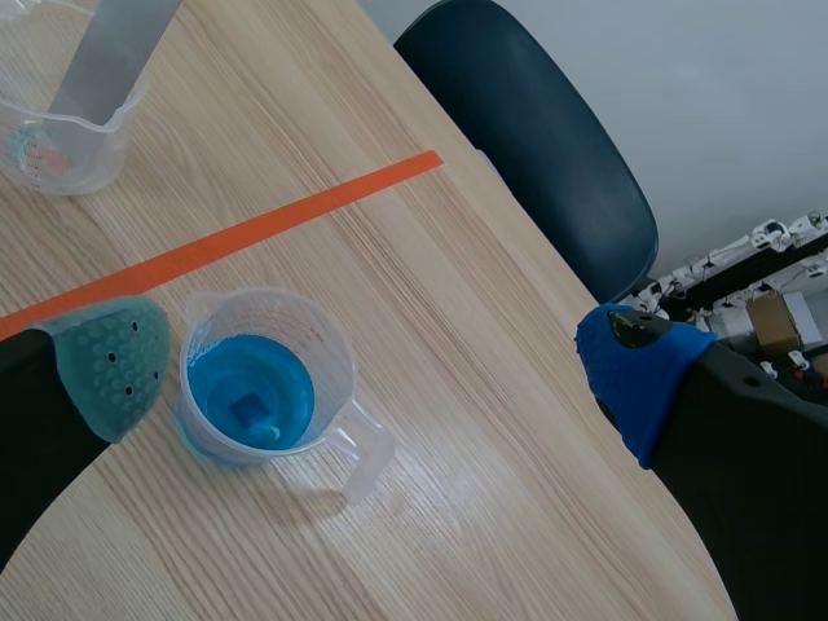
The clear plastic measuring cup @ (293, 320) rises 83 mm from the work surface.
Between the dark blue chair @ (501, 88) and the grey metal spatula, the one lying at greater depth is the dark blue chair.
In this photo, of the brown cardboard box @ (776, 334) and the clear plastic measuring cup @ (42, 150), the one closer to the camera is the clear plastic measuring cup.
